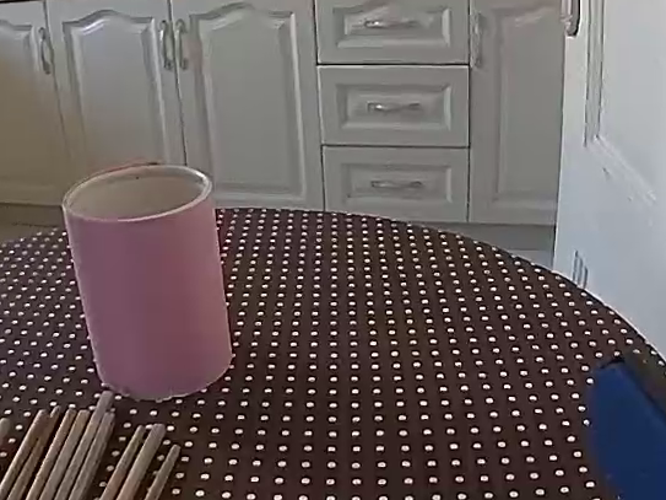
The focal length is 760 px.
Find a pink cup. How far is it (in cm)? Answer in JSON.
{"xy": [137, 225], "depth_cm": 35.7}
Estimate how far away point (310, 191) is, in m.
2.076
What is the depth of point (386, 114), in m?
1.949
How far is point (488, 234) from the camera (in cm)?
198.5
